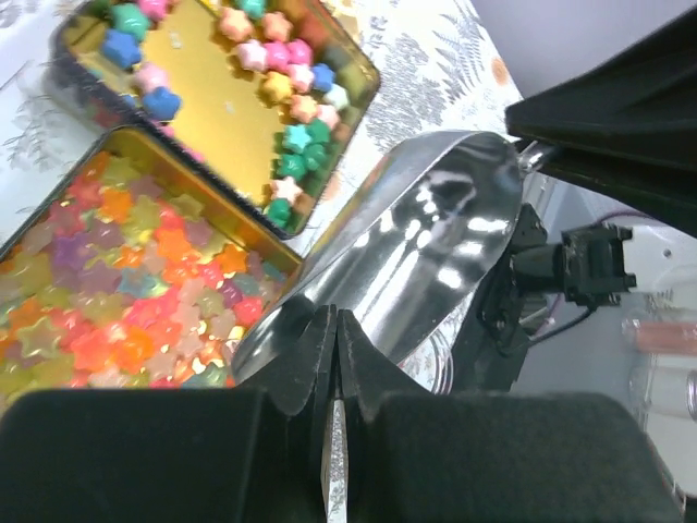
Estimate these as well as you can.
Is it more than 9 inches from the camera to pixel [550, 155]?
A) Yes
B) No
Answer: B) No
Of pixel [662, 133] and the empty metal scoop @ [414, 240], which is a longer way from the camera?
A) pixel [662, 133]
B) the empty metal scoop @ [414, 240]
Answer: B) the empty metal scoop @ [414, 240]
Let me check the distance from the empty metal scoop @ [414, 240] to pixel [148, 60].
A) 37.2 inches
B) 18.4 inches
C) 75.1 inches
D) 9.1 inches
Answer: D) 9.1 inches
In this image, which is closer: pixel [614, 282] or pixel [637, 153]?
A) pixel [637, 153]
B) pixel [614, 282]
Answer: A) pixel [637, 153]
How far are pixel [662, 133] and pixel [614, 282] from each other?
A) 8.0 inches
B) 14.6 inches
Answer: B) 14.6 inches
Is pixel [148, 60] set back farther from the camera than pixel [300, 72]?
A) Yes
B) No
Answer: B) No
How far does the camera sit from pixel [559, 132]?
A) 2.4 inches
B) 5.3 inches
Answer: B) 5.3 inches
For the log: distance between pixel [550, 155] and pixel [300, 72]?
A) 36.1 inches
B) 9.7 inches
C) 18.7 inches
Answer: B) 9.7 inches
